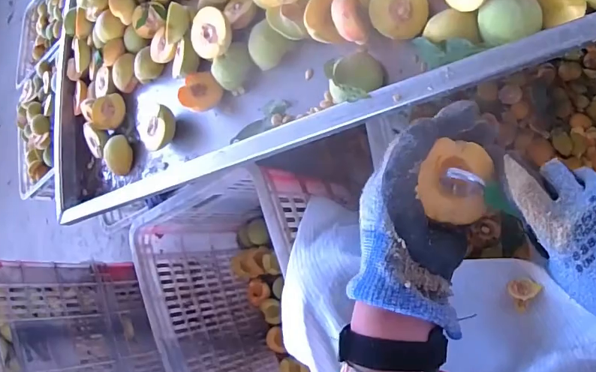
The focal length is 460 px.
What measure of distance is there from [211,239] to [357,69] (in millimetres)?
651

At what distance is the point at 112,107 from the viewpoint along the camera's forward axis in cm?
72.7

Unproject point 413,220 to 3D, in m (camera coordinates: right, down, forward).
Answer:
(0.071, 0.022, 0.282)

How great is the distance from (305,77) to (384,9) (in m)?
0.133

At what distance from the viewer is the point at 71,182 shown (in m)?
0.828

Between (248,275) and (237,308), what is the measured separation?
78 mm

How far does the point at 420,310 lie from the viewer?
0.271 metres

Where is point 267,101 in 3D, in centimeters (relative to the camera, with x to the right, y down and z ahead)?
(-3.9, -10.1, 55.3)

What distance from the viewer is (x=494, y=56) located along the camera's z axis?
0.355 meters

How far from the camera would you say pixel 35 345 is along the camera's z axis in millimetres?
750

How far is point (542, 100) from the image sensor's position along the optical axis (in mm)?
566

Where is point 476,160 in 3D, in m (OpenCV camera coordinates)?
(0.122, -0.016, 0.299)

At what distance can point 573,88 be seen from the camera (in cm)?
57.2

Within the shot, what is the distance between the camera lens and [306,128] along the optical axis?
1.540 ft

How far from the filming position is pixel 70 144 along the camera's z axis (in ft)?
2.670
